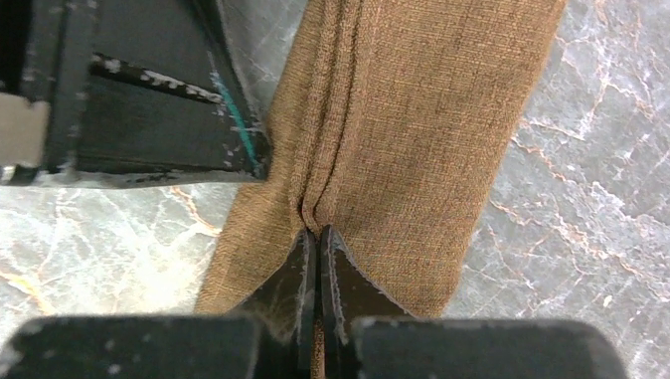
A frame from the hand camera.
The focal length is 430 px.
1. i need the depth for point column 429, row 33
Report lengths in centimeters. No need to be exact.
I'd estimate 14 centimeters.
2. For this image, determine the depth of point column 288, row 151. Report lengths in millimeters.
About 146 millimeters.
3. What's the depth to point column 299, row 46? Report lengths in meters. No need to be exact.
It's about 0.15 meters away.
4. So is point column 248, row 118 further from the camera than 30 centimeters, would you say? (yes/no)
no
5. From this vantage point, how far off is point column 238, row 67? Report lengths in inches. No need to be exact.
The depth is 5 inches.
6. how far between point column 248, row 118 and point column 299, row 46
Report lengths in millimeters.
My estimate is 34 millimeters.
